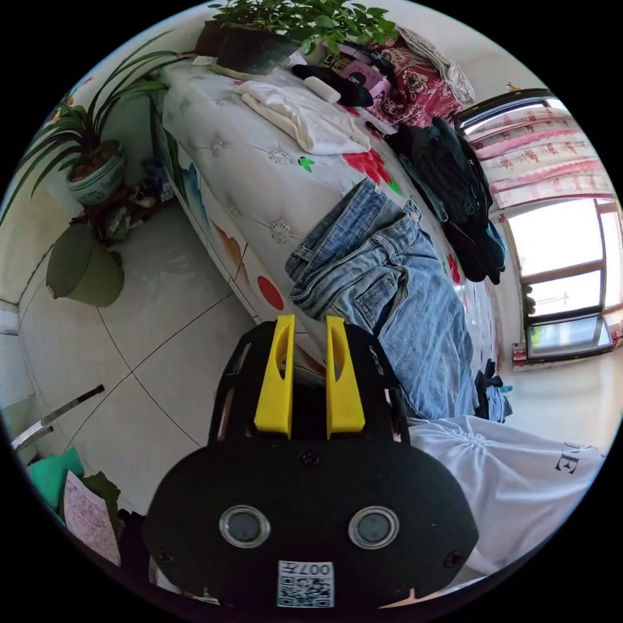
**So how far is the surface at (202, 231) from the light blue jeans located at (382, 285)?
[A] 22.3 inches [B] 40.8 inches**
[A]

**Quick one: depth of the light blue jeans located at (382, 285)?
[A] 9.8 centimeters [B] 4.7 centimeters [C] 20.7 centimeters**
[C]

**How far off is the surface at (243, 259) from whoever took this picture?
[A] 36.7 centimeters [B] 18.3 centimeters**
[A]

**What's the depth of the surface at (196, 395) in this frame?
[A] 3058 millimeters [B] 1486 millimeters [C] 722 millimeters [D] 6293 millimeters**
[C]

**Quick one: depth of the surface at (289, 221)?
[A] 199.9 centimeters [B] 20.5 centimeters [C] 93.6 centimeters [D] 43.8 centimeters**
[B]

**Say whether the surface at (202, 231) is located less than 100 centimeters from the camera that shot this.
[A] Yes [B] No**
[A]

